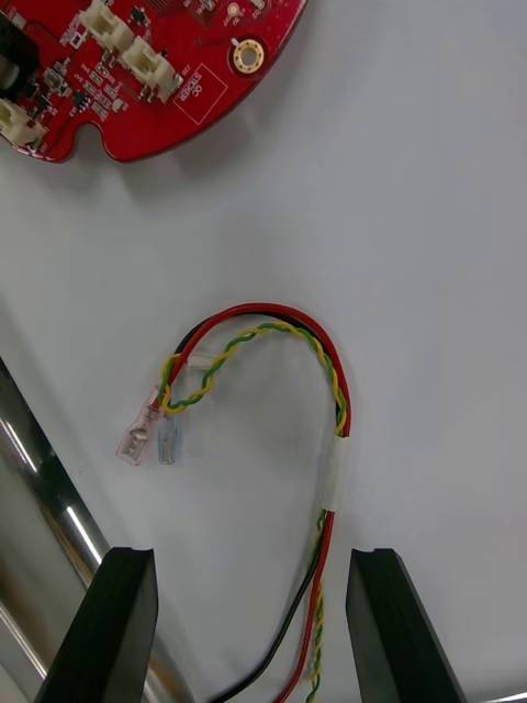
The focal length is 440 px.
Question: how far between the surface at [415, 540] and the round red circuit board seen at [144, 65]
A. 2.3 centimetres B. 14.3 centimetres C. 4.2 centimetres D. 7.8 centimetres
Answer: B

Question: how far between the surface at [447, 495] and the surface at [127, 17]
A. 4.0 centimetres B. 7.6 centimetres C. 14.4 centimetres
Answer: C

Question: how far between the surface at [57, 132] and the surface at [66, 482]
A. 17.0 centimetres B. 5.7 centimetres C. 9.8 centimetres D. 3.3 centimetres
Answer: C

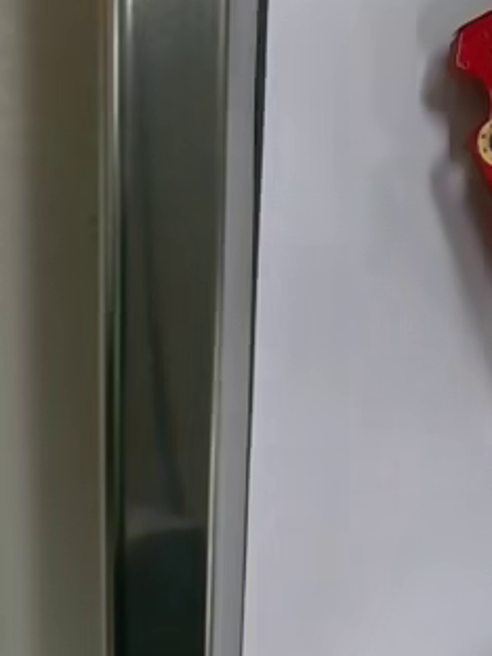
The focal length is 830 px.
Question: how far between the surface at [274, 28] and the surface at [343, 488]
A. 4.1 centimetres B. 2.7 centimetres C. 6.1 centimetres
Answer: C

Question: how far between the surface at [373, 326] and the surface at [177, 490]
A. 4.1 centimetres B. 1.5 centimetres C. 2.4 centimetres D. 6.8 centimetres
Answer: A

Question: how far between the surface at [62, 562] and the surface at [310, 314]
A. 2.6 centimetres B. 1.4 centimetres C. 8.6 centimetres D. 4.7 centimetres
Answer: D

